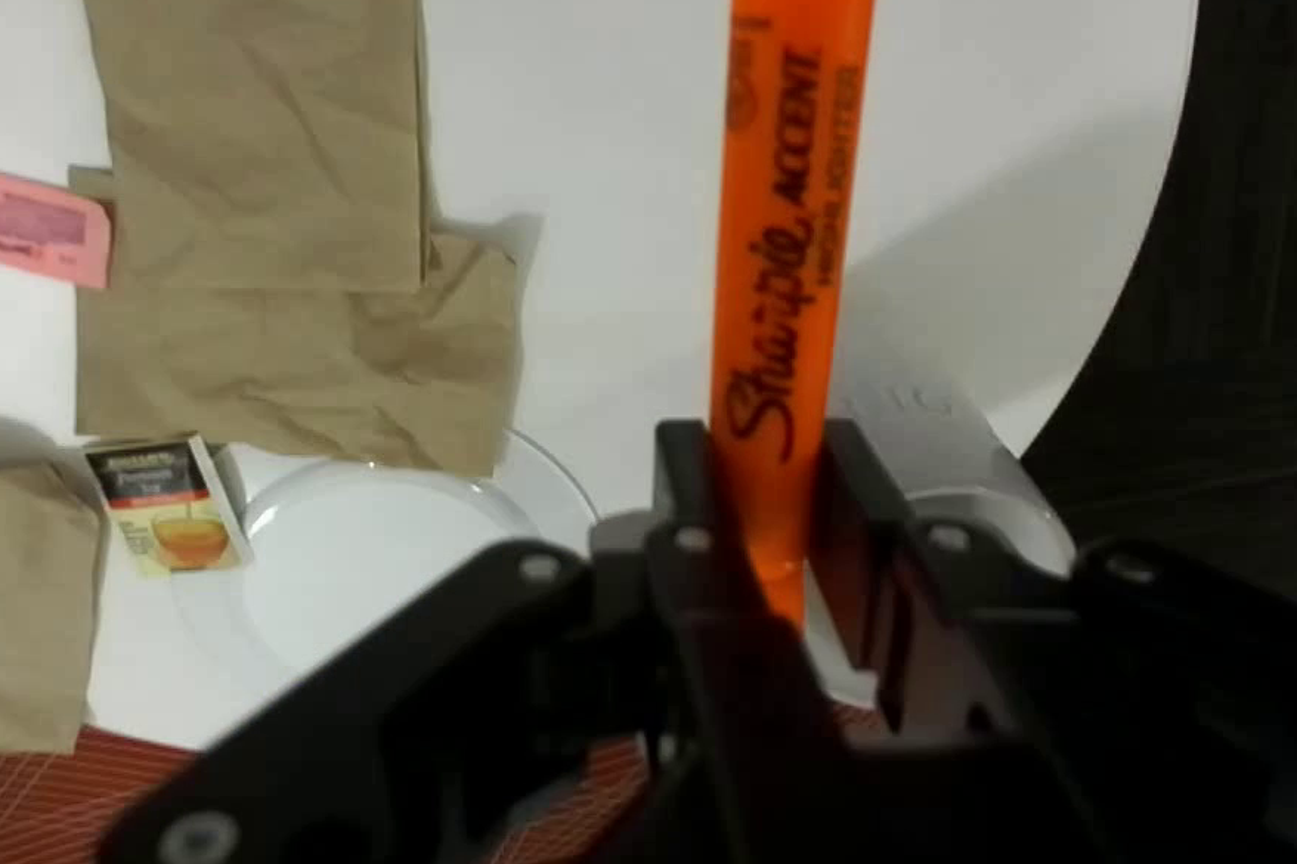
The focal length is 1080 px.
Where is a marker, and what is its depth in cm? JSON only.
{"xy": [794, 177], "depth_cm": 12.8}
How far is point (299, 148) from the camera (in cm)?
37.0
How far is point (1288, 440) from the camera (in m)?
1.349
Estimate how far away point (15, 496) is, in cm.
43.5
